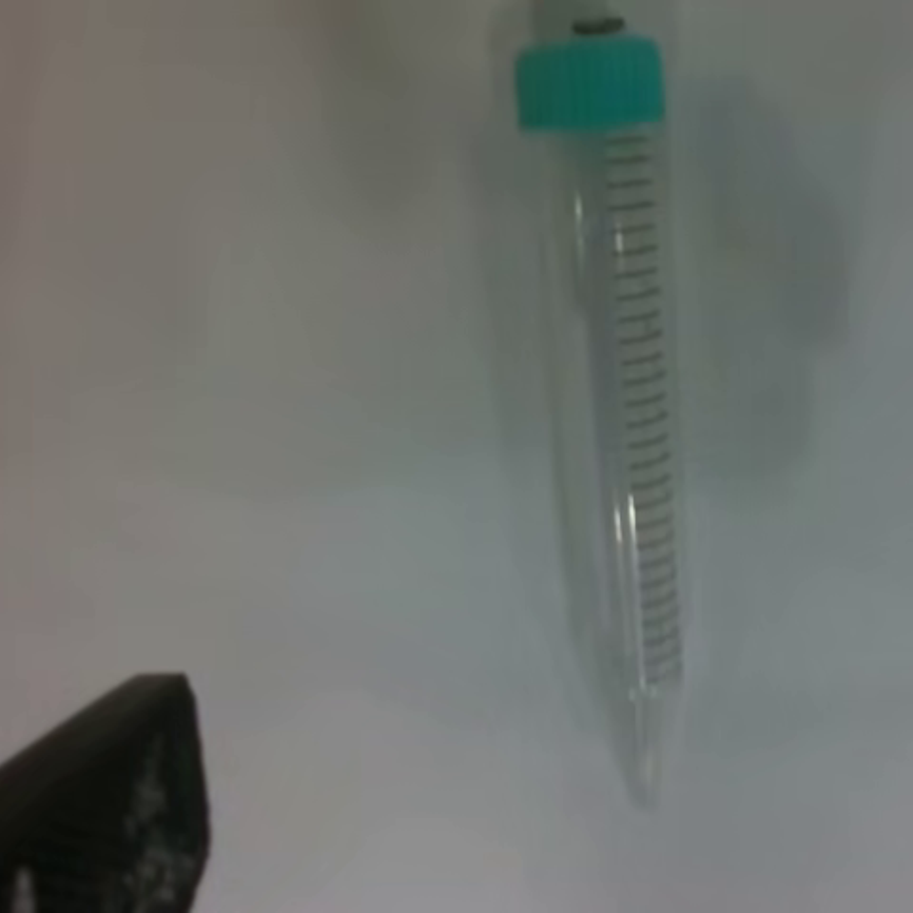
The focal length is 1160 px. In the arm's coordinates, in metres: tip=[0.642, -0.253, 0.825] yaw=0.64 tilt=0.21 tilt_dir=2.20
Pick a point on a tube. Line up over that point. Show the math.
Tube: at (615, 438)
Where the gripper would land: (607, 547)
Offset right in the picture: about 0.001 m
Offset up in the picture: about 0.019 m
Picture right, in the arm's axes = (cos(yaw), sin(yaw)) = (cos(0.64), sin(0.64)) = (0.802, 0.597)
Picture up, in the arm's axes = (-sin(yaw), cos(yaw)) = (-0.597, 0.802)
Move = offset right * picture right + offset up * picture up = 0.001 * (0.802, 0.597) + 0.019 * (-0.597, 0.802) = (-0.011, 0.016) m
Goal = tip + move = (0.642, -0.253) + (-0.011, 0.016) = (0.631, -0.237) m
Distance to move = sqrt((-0.011)^2 + 0.016^2) = 0.019 m
Lined up before moving (within 0.02 m)? 0.019 < 0.02, so yes
